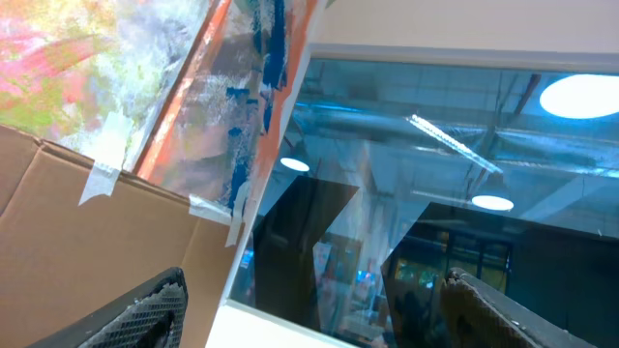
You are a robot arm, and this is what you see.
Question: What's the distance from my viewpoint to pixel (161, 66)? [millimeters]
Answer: 595 mm

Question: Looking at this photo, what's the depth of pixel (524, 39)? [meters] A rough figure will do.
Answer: 0.91 m

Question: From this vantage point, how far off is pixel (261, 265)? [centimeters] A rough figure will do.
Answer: 96 cm

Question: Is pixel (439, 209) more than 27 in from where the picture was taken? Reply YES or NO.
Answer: YES

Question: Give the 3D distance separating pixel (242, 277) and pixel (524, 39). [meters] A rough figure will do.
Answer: 1.10 m

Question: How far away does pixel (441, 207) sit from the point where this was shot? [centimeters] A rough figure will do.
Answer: 86 cm

